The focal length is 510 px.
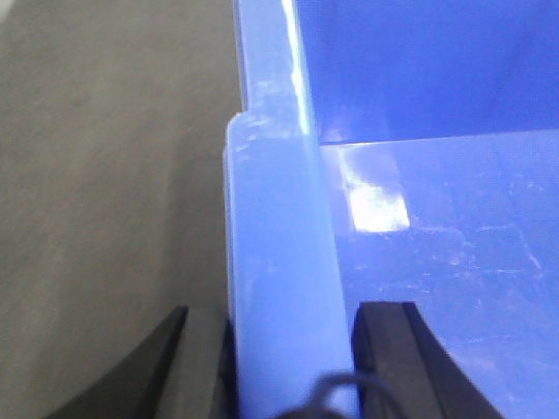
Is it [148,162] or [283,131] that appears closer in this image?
[283,131]

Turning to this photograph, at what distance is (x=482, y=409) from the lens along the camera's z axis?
3.02 inches

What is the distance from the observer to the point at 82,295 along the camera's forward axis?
43.9 cm

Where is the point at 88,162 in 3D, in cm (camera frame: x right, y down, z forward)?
(-19.4, -4.8, 52.2)

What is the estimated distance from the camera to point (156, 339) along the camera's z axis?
9.7 centimetres

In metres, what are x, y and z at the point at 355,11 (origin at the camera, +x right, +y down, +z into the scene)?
(0.035, -0.092, 0.235)

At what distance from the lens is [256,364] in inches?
3.73

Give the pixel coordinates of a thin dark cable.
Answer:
(324, 384)

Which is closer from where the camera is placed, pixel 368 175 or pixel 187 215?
pixel 368 175

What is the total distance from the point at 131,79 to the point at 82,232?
0.694ft

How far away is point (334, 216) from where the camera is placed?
1.010 feet

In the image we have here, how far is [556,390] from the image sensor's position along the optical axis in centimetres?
26.5

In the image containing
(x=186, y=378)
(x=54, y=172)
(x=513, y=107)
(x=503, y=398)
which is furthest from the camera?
(x=54, y=172)

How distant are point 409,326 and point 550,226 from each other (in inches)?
9.94

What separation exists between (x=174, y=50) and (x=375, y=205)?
0.411 meters

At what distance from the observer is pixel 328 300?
0.100 metres

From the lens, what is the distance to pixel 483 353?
272 millimetres

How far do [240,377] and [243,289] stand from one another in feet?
0.055
